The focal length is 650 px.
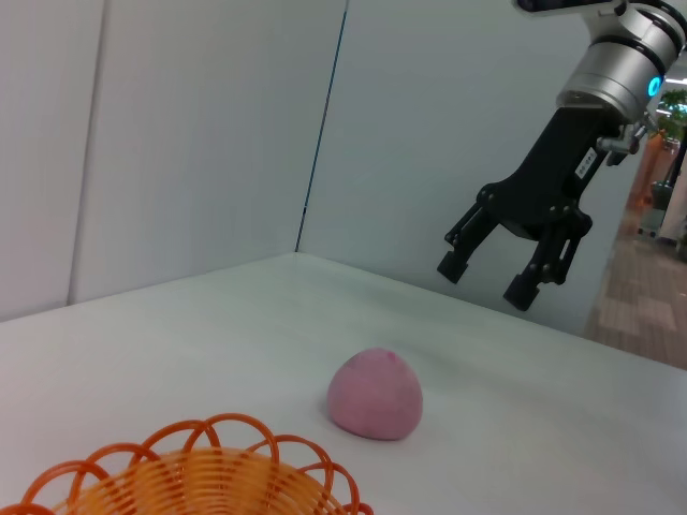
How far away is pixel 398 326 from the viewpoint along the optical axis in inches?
26.50

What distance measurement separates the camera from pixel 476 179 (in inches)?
32.44

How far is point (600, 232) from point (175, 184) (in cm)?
49.8

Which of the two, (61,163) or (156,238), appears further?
(156,238)

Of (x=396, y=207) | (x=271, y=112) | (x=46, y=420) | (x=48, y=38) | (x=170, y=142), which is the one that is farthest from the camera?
(x=396, y=207)

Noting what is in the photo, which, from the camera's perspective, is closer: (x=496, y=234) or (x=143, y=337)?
(x=143, y=337)

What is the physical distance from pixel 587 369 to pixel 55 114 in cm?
53.8

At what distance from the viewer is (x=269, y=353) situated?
53.4 cm

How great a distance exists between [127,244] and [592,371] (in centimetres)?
46.5

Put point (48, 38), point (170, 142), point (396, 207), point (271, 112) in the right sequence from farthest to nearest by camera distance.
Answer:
point (396, 207)
point (271, 112)
point (170, 142)
point (48, 38)

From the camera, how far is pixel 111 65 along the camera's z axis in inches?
20.42

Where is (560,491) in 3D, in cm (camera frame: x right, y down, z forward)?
(14.1, 14.5, 41.5)

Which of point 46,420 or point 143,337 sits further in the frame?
point 143,337

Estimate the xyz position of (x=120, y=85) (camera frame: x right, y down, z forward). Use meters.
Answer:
(-0.174, -0.142, 0.534)

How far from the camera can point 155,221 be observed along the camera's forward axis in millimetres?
620

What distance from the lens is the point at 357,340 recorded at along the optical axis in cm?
60.8

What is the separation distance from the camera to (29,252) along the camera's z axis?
0.50 m

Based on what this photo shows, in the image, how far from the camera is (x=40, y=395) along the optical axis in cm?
40.1

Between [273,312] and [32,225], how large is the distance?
23.0cm

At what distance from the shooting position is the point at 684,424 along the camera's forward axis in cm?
57.0

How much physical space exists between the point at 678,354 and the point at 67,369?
2923 mm

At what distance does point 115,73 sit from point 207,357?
0.24 meters

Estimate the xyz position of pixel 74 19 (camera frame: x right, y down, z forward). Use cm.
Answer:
(-18.8, -17.4, 47.6)
